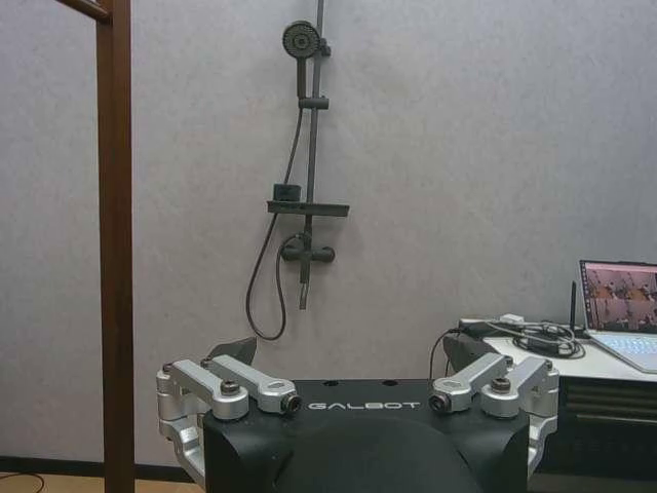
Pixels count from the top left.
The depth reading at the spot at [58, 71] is 1.50 m.
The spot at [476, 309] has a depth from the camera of 1.55 m.
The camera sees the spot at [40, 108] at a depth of 1.51 m.
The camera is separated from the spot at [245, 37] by 1.47 m.
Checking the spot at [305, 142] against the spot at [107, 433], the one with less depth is the spot at [107, 433].
